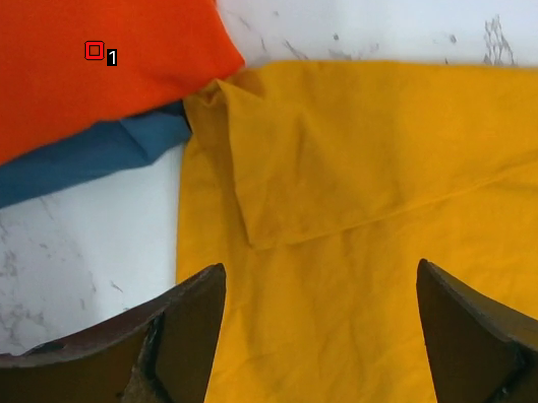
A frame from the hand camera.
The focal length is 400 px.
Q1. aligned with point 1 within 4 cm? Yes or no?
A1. No

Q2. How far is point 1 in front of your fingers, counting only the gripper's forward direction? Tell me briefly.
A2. 9 cm ahead.

